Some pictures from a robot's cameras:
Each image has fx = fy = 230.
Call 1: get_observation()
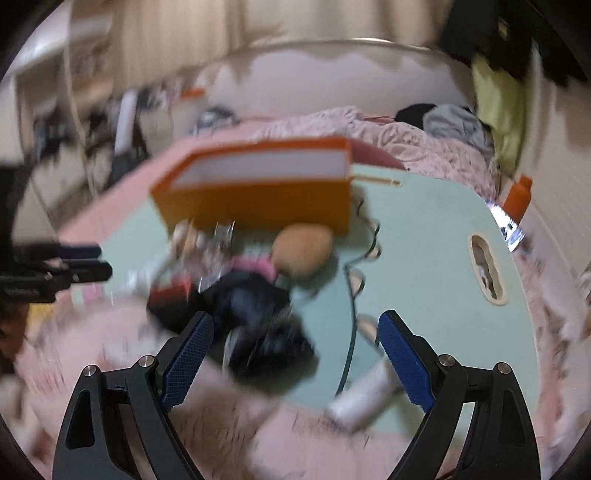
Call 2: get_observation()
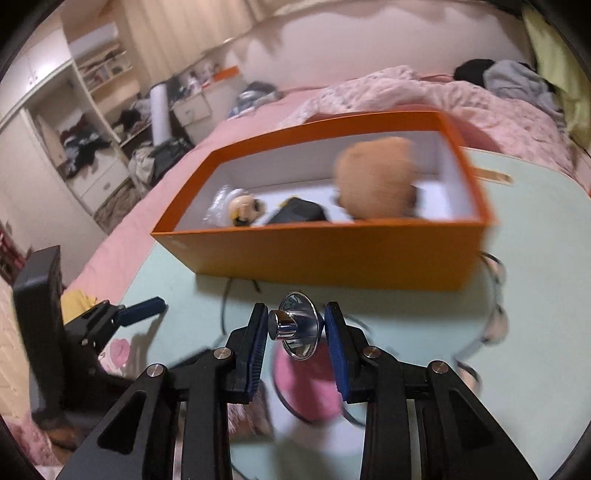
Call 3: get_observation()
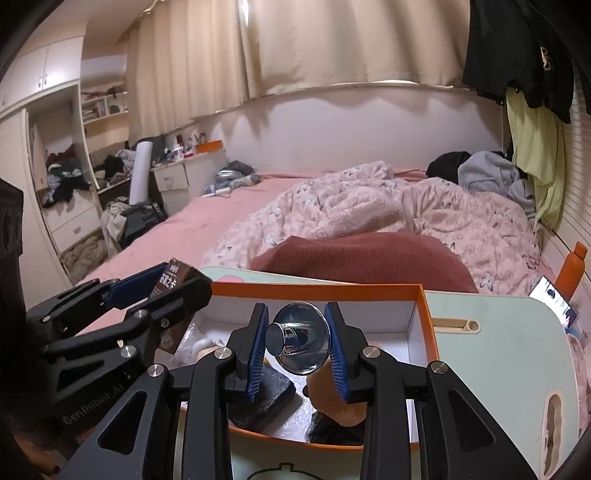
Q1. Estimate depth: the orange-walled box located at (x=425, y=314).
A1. 5.9 inches

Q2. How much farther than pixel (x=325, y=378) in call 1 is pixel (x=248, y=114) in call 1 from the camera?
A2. 50.4 inches

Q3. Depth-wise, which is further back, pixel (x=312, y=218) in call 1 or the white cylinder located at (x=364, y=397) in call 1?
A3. Pixel (x=312, y=218) in call 1

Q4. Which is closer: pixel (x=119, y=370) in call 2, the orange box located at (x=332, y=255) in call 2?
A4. The orange box located at (x=332, y=255) in call 2

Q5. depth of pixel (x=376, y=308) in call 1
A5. 6.9 inches

